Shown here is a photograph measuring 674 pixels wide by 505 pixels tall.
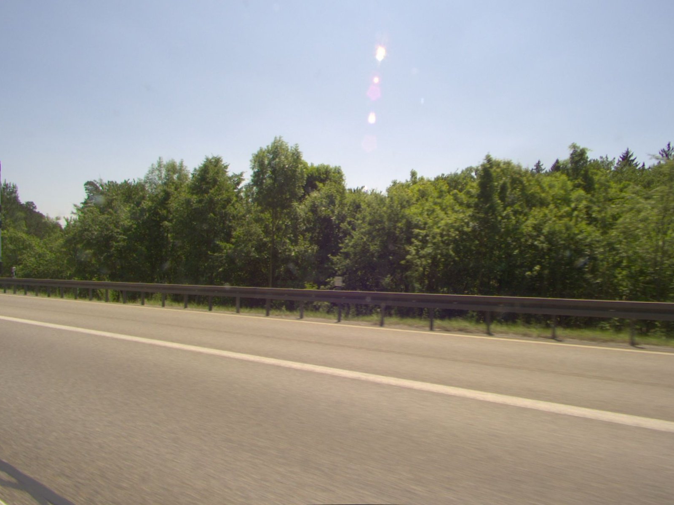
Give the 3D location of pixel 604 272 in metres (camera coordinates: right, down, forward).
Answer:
(9.10, 0.67, 13.68)

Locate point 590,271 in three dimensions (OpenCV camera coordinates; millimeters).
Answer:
(9494, 694, 15064)

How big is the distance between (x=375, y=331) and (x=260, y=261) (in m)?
16.4

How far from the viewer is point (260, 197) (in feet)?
74.2

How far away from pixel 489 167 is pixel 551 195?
11.7 feet

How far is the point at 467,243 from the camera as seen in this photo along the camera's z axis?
1608 centimetres

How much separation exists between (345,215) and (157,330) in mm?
11447

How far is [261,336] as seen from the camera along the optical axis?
8.52m

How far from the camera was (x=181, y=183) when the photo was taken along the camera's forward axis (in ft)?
93.7

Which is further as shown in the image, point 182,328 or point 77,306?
point 77,306

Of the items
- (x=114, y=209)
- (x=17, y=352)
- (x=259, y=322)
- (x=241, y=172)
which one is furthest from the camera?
(x=114, y=209)

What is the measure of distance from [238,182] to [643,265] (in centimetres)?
2170

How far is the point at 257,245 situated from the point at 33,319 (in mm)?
15789

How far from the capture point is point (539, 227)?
51.3 ft

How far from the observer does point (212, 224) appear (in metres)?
23.8

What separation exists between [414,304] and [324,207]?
11269 millimetres

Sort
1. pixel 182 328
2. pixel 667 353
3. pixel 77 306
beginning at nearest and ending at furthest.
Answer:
1. pixel 667 353
2. pixel 182 328
3. pixel 77 306

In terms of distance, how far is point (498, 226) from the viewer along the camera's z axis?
49.0 ft

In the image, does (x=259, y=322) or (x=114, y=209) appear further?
(x=114, y=209)

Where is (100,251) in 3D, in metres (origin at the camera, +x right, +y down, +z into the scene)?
(-15.41, -0.04, 27.73)

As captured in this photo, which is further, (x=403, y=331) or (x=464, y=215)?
(x=464, y=215)

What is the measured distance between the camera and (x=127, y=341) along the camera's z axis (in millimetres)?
8061

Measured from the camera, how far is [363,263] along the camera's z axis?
1704cm
